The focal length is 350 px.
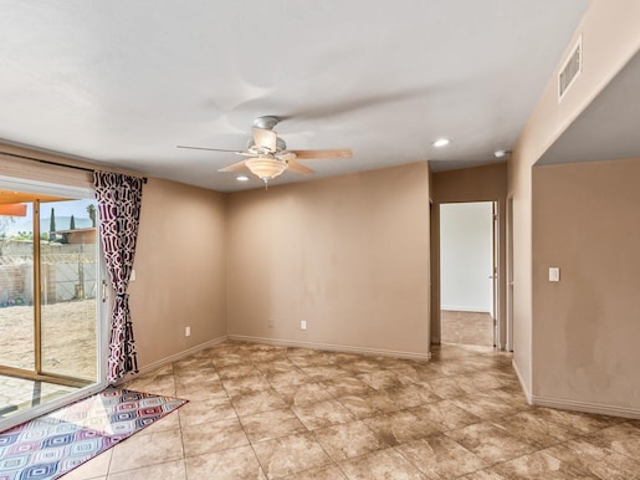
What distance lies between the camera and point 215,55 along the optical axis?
1.80 m

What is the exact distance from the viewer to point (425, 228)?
4.34m

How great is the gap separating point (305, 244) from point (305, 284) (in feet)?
1.91

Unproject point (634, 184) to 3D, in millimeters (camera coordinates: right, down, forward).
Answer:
(2620, -458, 2917)

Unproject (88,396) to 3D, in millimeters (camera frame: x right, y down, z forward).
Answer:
(-2384, 1611, 3518)

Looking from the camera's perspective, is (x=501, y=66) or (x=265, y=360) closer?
(x=501, y=66)

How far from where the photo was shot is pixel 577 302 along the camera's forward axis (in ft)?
10.0

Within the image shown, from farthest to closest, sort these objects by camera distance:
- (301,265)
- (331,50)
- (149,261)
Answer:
1. (301,265)
2. (149,261)
3. (331,50)

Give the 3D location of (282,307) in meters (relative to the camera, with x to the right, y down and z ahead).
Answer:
(-0.57, 1.03, 5.21)

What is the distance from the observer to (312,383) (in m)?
3.72

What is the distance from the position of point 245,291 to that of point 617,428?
454 centimetres

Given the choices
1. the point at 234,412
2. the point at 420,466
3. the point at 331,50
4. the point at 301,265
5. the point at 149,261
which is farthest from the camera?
the point at 301,265

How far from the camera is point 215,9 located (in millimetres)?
1467

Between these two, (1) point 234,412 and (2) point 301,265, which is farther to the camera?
(2) point 301,265

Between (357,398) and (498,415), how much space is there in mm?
1234

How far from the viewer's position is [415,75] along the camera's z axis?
2100mm

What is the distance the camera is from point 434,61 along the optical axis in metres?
1.96

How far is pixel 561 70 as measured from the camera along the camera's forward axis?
201 cm

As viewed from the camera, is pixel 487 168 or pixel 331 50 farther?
pixel 487 168

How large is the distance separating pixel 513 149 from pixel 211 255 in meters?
4.31

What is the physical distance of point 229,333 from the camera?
5.60m

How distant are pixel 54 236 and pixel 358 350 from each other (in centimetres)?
376

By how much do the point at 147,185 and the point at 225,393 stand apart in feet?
8.66
